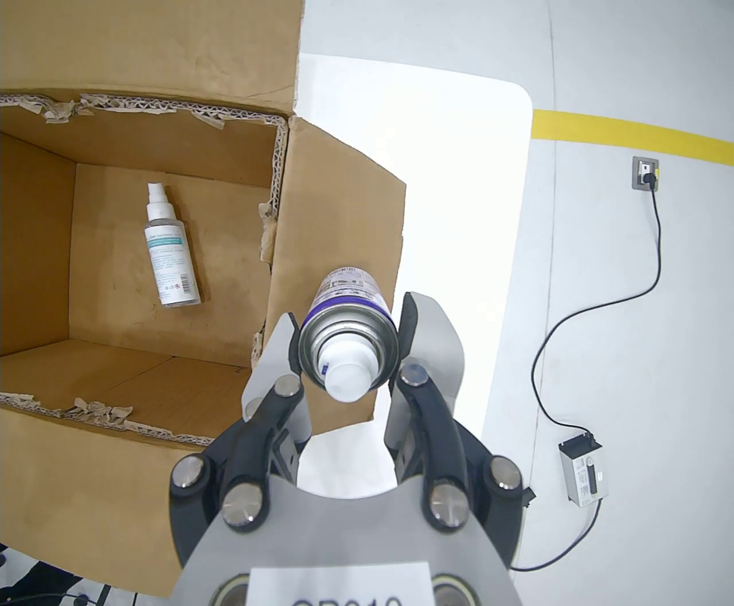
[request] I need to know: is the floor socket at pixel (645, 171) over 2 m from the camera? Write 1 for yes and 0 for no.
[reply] 0
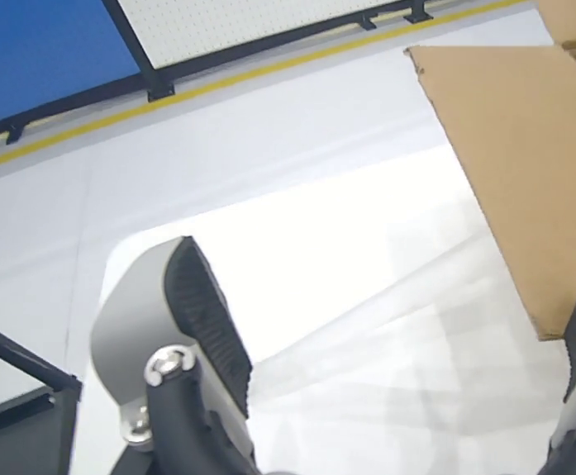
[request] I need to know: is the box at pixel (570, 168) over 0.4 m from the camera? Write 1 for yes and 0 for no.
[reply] 0
